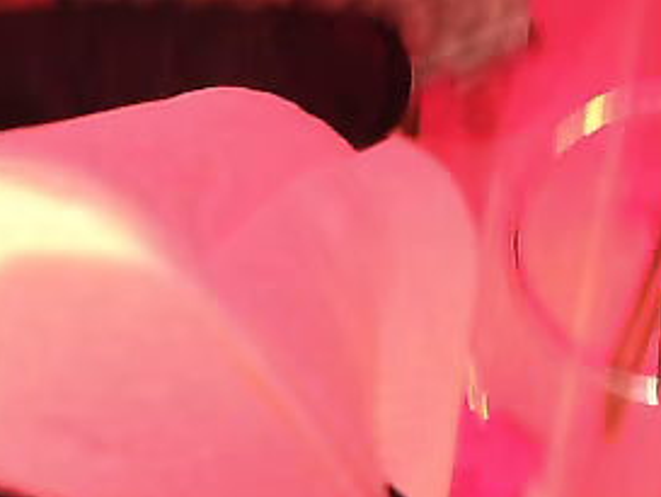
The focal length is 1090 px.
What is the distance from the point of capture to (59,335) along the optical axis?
0.10m

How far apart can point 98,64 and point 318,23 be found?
110mm

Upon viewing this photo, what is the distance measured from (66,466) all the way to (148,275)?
0.02 m

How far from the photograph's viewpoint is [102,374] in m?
0.10

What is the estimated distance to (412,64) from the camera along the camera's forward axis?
51.5 centimetres

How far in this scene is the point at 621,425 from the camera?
473 mm

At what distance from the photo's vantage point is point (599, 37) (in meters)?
0.53

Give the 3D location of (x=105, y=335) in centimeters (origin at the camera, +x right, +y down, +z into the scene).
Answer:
(-2.0, 0.8, 9.6)

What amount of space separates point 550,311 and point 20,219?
0.42 m

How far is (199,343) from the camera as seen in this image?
9.7cm

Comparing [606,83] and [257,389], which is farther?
[606,83]

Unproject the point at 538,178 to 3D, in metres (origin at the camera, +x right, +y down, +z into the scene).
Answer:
(0.095, -0.032, 0.514)

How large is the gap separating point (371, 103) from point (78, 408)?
401 mm

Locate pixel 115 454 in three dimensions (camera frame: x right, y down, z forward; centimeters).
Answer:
(-1.9, 1.9, 9.7)

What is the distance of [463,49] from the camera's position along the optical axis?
1.736 feet

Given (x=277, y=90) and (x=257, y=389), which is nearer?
(x=257, y=389)

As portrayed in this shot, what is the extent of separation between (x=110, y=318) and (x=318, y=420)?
0.02 m

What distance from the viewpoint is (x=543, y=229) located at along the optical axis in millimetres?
507

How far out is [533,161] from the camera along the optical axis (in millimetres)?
517

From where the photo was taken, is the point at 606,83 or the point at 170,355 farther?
the point at 606,83
